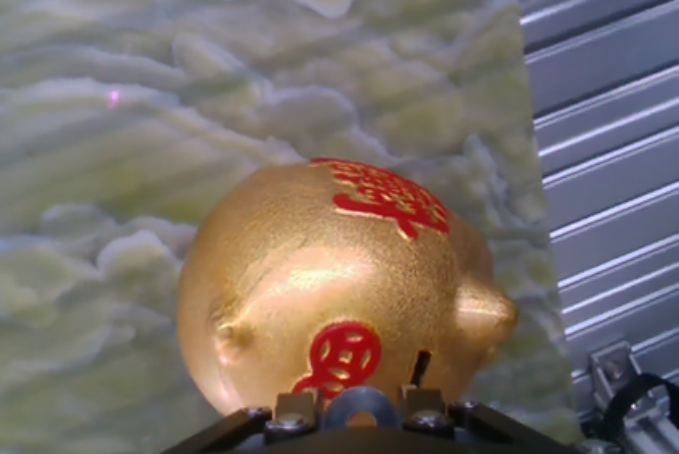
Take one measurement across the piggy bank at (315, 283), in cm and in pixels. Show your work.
True size ≈ 14.1 cm
Endpoints: (180, 292), (491, 272)
Size in the image = √((491 - 180)² + (292 - 272)²) = 312 px
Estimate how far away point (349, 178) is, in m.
0.315
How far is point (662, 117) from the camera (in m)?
0.432
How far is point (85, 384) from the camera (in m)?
0.397
